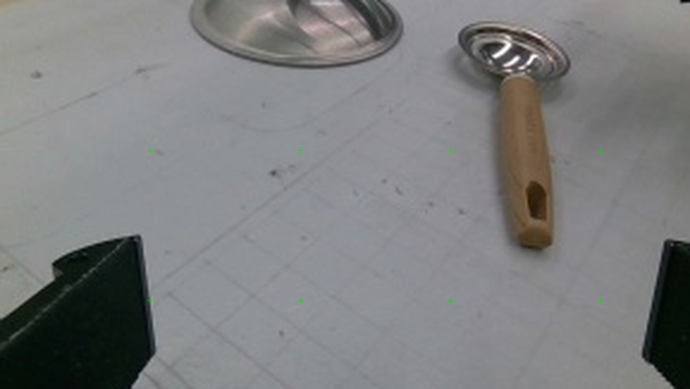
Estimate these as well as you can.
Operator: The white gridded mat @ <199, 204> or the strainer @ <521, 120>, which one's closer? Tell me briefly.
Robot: the white gridded mat
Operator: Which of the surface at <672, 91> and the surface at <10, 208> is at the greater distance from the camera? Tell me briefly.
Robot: the surface at <672, 91>
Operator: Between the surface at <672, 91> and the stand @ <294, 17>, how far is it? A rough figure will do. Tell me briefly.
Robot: Best guess: 274 mm.
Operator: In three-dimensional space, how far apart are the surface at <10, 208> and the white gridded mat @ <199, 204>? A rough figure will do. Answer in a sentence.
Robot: The distance is about 76 mm.
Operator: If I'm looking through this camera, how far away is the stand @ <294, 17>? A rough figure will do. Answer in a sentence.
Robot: The camera is 371 mm from the stand @ <294, 17>.
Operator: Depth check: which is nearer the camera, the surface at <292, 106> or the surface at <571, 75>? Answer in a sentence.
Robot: The surface at <292, 106> is closer.
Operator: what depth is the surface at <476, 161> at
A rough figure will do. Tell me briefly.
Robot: Close to 279 mm.
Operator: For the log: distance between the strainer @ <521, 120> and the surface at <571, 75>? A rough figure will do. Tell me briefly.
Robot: Straight line: 123 mm.
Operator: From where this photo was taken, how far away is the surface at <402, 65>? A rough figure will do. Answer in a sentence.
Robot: I'd estimate 356 mm.
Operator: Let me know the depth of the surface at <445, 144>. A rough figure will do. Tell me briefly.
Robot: Close to 287 mm.
